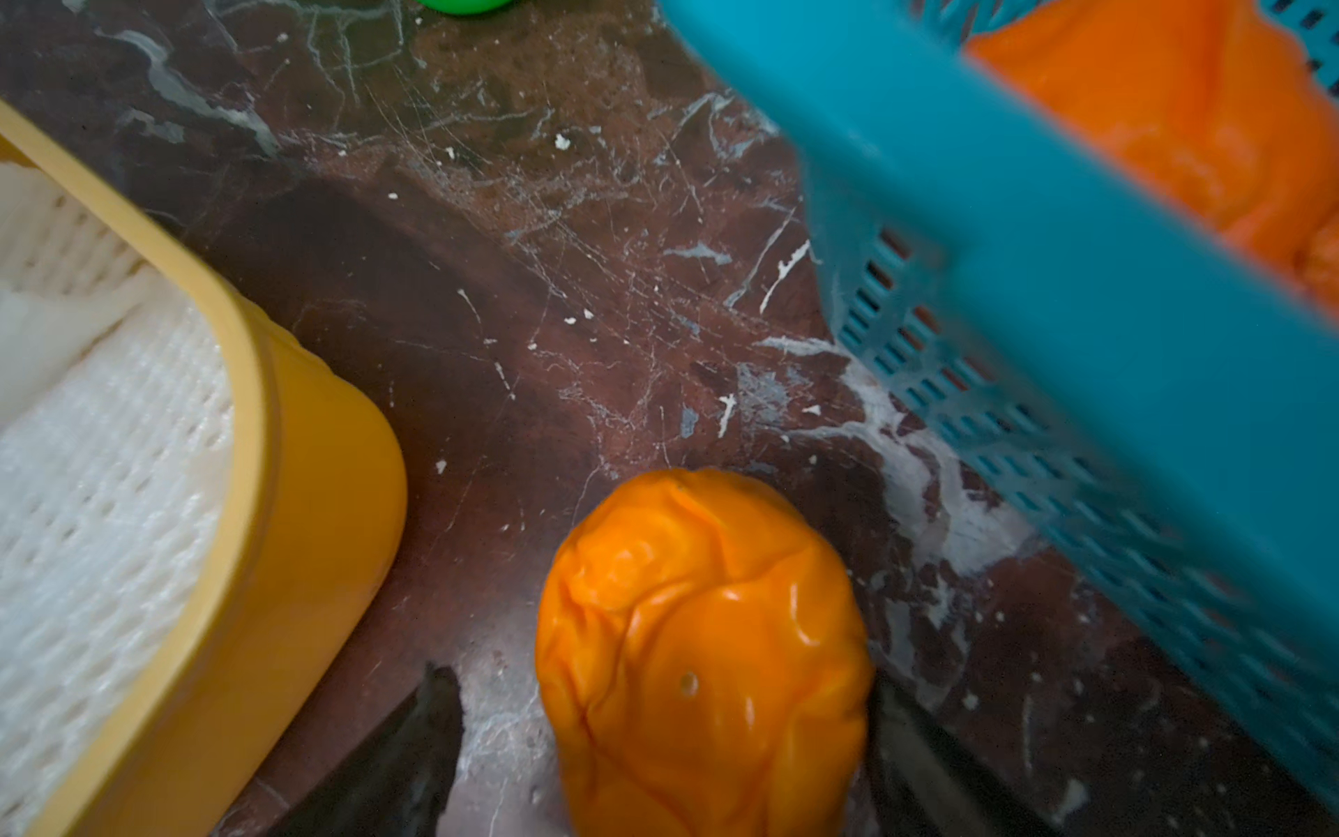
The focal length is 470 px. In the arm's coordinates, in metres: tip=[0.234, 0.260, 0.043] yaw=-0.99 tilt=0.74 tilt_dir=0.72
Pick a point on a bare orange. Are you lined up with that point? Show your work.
Bare orange: pixel (702, 636)
Going straight down, the gripper lands at: (656, 690)
Offset right in the picture ≈ 0.010 m
Offset up in the picture ≈ 0.011 m
Picture right, in the arm's axes = (cos(yaw), sin(yaw)) = (cos(-0.99), sin(-0.99)) = (0.549, -0.836)
Picture up, in the arm's axes = (-sin(yaw), cos(yaw)) = (0.836, 0.549)
Move = offset right · picture right + offset up · picture up = 0.010 · (0.549, -0.836) + 0.011 · (0.836, 0.549) = (0.015, -0.002) m
New position = tip + move = (0.234, 0.260) + (0.015, -0.002) = (0.249, 0.258) m
Distance to move = √(0.015² + (-0.002)²) = 0.015 m
Lined up (within 0.02 m)? 0.015 < 0.02, so yes
